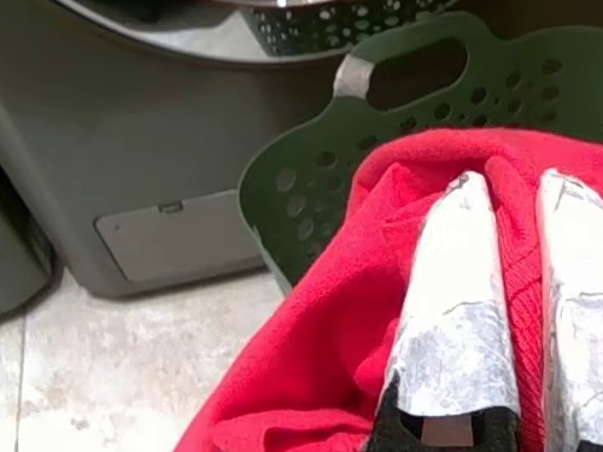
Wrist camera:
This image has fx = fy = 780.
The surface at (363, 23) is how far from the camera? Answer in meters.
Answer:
0.703 meters.
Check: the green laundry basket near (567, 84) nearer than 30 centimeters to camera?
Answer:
No.
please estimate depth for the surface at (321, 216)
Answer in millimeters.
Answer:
701 millimeters.
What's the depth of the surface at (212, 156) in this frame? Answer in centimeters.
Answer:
81.9 centimeters.
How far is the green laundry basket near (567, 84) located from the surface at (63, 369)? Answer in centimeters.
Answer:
62.4 centimeters.
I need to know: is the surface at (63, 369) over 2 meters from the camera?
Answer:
No.
